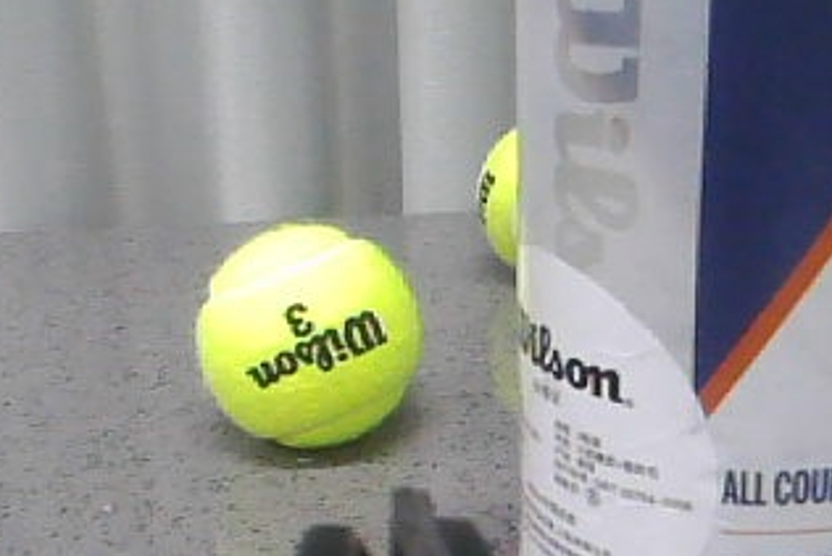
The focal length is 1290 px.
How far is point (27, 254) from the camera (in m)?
0.626
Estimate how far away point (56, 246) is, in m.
0.639
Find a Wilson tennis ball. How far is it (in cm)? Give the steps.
Pixel: (496, 193)
Endpoints: (497, 143), (497, 251)
Size in pixels = 251 − 143 = 108 px
Physical size ≈ 4.5 cm
Distance from the camera = focal length × physical size ÷ size in pixels = 1290 × 4.5 ÷ 108 = 53.8 cm
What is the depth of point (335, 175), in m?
0.680
